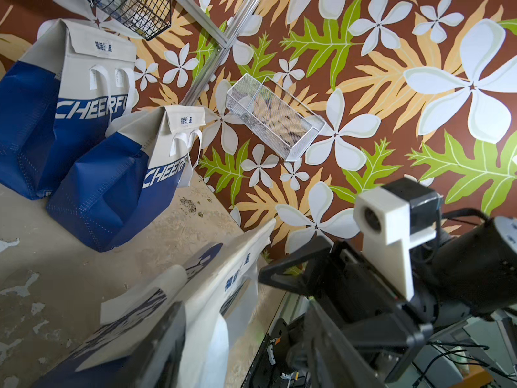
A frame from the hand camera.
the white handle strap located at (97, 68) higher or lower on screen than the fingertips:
higher
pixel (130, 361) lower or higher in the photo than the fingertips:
lower
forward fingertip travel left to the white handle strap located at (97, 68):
12 inches
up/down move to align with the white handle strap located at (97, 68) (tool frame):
up: 4 inches
